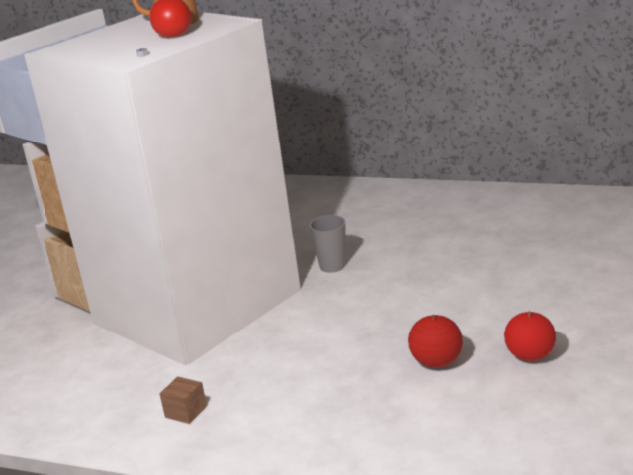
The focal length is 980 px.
The block @ [183, 399] has a width of 0.08 meters.
Measured end to end, the cup @ [329, 241] is approximately 0.11 meters.
The real width of the cup @ [329, 241] is roughly 0.06 meters.
Between the block @ [183, 399] and the cup @ [329, 241], the one that lies farther from the camera is the cup.
